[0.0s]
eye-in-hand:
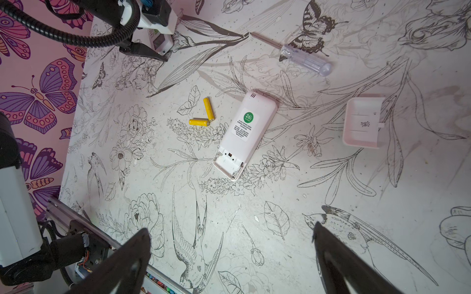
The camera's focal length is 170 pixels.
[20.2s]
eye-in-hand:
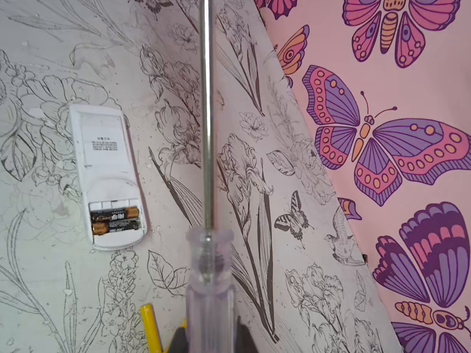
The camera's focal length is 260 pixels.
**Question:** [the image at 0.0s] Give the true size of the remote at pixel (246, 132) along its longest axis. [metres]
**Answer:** 0.130

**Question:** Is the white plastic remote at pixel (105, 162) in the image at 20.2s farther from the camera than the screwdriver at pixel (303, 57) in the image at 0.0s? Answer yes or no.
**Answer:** Yes.

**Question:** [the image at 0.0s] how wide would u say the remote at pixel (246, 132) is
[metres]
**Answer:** 0.052

